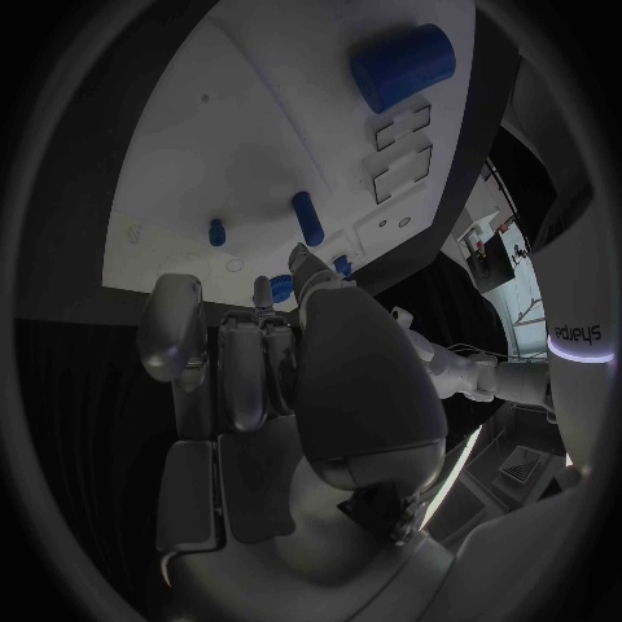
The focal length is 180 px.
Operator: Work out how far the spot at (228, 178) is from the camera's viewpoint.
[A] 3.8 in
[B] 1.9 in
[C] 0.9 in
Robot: A
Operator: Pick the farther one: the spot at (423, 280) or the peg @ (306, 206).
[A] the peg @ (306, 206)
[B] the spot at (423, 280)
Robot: B
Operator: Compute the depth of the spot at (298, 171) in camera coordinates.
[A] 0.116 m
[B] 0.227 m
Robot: A
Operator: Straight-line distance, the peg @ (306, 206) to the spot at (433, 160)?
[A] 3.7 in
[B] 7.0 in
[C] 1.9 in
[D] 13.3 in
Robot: B
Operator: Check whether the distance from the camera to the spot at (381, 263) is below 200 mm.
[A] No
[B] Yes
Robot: A
